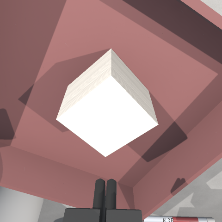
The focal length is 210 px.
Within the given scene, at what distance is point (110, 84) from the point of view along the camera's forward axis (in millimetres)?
141

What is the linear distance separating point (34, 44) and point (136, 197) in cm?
22.8

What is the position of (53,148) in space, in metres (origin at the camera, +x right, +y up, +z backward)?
(-0.070, -0.046, -0.256)

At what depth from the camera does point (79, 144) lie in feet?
0.828

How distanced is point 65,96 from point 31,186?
0.379 ft

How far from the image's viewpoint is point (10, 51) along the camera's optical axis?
0.609 feet

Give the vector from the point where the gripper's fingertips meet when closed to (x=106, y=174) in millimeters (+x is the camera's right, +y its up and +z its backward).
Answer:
(-4, -45, -172)

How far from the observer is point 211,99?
0.214 meters

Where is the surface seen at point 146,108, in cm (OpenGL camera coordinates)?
(2.7, 0.2, -16.1)

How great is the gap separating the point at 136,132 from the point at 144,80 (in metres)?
0.060

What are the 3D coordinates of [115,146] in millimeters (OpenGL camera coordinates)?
(3, -30, -175)

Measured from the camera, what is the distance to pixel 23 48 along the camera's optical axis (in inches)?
7.24

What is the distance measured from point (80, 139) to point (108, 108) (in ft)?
0.352

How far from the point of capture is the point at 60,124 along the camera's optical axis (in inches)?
9.19

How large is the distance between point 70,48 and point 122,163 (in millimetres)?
160

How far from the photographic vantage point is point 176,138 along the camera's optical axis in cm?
24.6

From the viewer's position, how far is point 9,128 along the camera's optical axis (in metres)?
0.237

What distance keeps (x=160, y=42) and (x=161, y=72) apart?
29mm

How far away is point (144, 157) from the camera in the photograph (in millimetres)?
265
